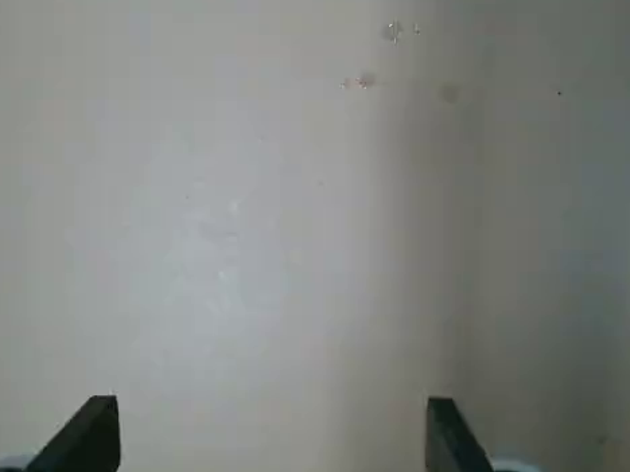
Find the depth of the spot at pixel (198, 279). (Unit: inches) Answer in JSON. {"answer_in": 22.6}
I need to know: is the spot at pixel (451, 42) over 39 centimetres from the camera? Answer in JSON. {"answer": true}
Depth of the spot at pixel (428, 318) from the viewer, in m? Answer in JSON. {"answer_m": 0.578}
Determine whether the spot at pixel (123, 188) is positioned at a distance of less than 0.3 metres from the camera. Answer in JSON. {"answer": false}
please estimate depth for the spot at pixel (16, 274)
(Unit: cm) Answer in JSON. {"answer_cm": 57.7}
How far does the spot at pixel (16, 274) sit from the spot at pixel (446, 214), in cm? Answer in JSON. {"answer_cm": 47.9}
